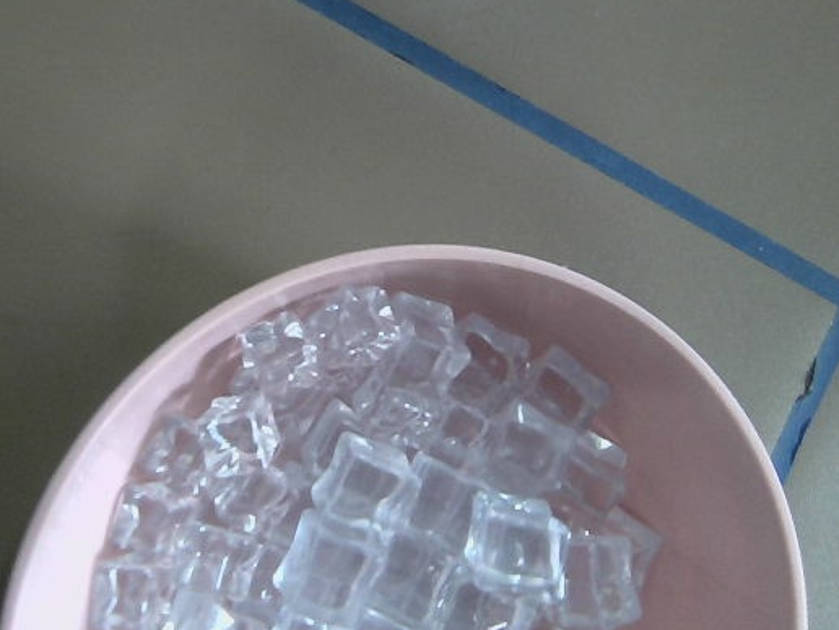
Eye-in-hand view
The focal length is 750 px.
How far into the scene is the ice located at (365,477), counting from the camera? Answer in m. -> 0.226 meters.
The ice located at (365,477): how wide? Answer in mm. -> My estimate is 22 millimeters.
